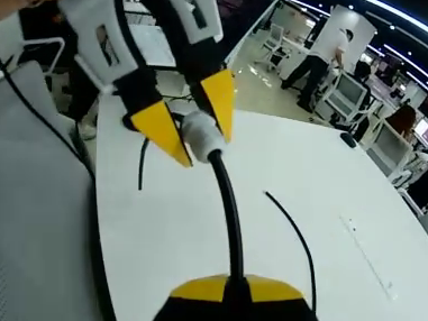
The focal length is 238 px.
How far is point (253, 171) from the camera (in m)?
0.574
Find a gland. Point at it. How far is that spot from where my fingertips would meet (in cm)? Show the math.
Where the fingertips would meet: pixel (246, 280), depth ≈ 12.5 cm
Gland: pixel (201, 136), depth ≈ 13.4 cm
Ahead = object depth - fingertip depth = 13.4 - 12.5 = 0.9 cm
Right of the fingertips ≈ -2.6 cm
Down from the fingertips ≈ -8.2 cm
Distance = √(ahead² + right² + down²) = √(0.9² + (-2.6)² + (-8.2)²) = 8.6 cm
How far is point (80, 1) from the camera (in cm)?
7.7
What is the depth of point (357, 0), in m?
3.906
